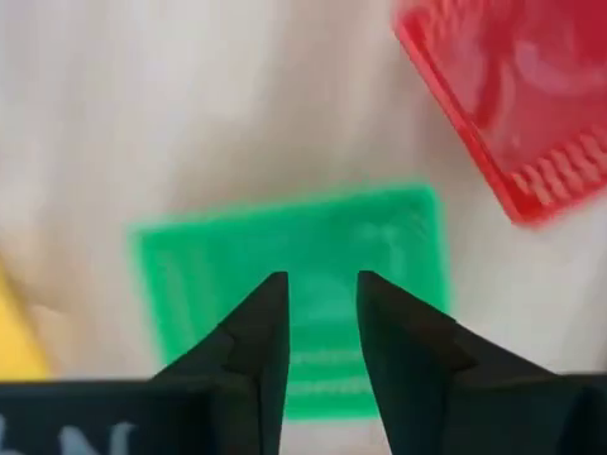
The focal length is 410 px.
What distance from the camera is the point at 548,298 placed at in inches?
9.49

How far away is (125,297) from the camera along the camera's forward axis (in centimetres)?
28.9

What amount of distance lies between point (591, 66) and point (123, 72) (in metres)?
0.266

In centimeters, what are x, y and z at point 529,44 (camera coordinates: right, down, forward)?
(11.7, -9.5, 21.5)

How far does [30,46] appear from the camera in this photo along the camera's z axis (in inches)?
10.33

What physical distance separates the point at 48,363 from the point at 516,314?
13.28 inches

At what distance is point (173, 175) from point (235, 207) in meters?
0.047

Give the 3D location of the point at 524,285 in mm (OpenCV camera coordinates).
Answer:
(128, 33, 242)

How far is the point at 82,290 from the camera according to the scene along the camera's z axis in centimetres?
29.4

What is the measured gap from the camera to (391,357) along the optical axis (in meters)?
0.083

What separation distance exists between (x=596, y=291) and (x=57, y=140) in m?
0.349

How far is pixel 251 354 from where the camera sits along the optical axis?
2.50 inches

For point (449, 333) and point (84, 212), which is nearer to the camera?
point (449, 333)

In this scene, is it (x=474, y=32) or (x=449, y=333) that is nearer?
(x=449, y=333)

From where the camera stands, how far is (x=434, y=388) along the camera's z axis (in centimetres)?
6.6

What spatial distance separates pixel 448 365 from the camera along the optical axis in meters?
0.063

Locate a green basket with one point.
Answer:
(301, 291)
